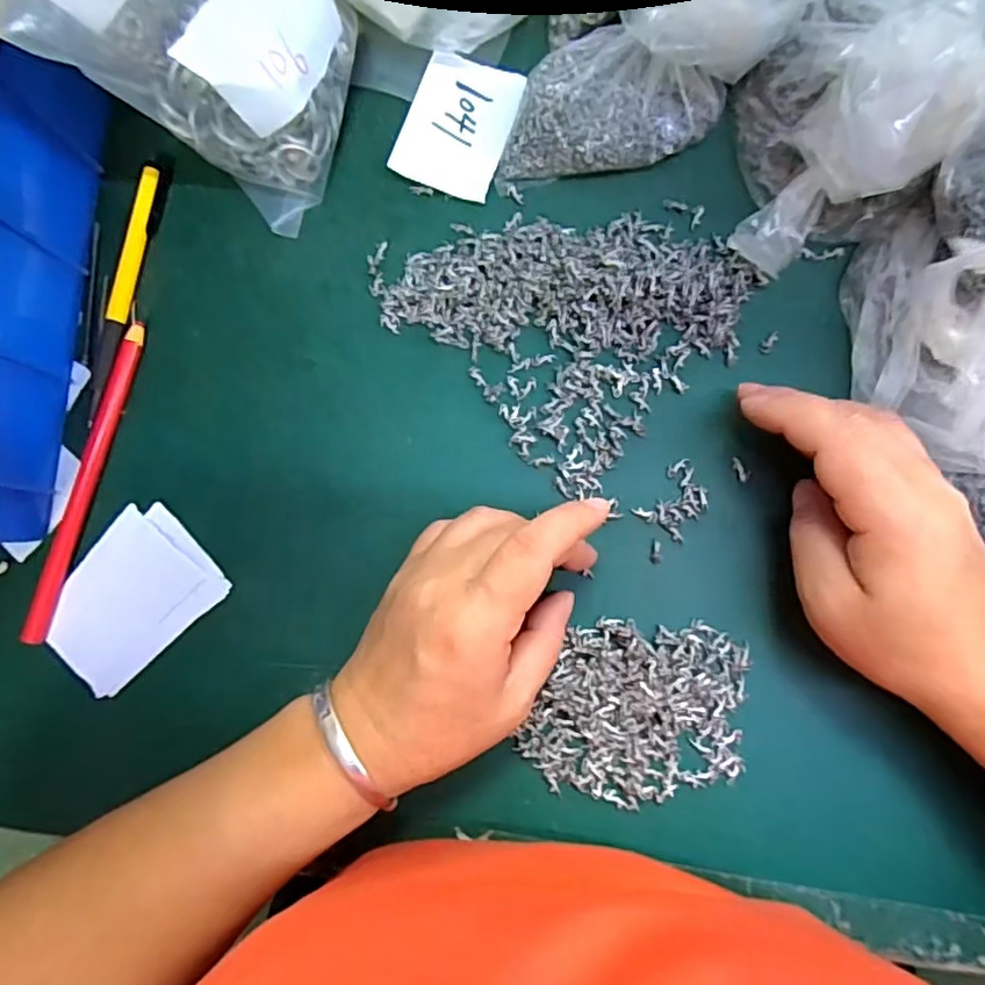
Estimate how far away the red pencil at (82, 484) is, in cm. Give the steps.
Edges: (140, 322), (30, 645)
Physical size across the view ≈ 16.2 cm
Size in the image = √((140 − 30)² + (645 − 322)²) = 341 px
Focal length ≈ 650 px
Distance from the camera = focal length × physical size ÷ size in the image = 650 × 16.2 ÷ 341 = 30.9 cm
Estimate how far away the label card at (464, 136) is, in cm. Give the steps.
Edges: (479, 63), (432, 189)
Physical size across the view ≈ 6.7 cm
Size in the image = √((479 − 432)² + (189 − 63)²) = 134 px
Distance from the camera = focal length × physical size ÷ size in the image = 650 × 6.7 ÷ 134 = 32.5 cm
